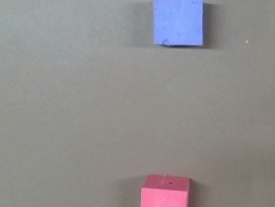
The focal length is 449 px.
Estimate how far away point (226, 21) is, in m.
0.607
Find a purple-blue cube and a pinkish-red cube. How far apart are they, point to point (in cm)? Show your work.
Purple-blue cube: at (178, 23), depth: about 55.2 cm
Pinkish-red cube: at (163, 202), depth: about 58.0 cm
Gap across the image: about 22.8 cm
Depth gap = 58.0 - 55.2 = 2.8 cm
Straight-line distance = sqrt(gap across the image^2 + depth gap^2) = sqrt(22.8^2 + 2.8^2) = 23.0 cm
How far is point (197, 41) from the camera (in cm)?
55.4
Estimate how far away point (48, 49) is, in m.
0.620
